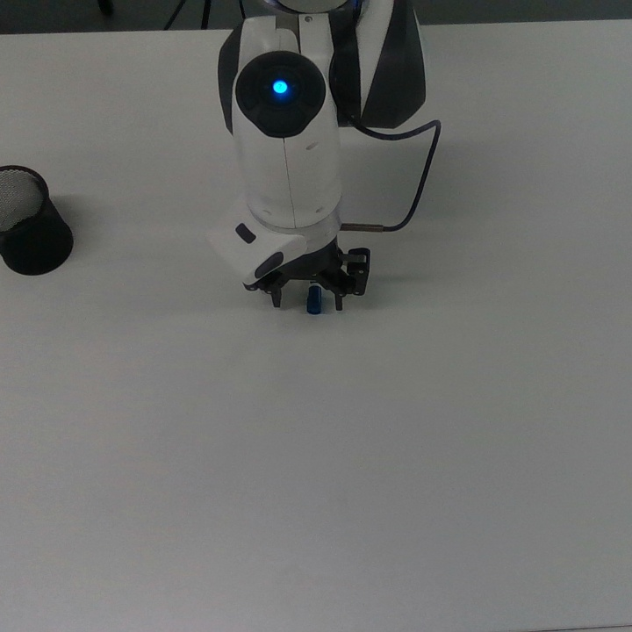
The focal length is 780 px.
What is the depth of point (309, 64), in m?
0.597
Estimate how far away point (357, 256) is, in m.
0.816
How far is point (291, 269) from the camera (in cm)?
76.5
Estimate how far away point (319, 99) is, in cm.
59.0
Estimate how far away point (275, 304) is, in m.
0.895
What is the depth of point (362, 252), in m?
0.818
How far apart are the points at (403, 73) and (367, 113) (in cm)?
4.8
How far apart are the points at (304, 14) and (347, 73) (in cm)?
6.8
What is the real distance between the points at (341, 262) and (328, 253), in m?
0.049
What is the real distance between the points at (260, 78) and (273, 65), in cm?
1.5
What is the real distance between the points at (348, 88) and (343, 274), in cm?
25.1
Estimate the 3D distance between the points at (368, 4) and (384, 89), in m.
0.077
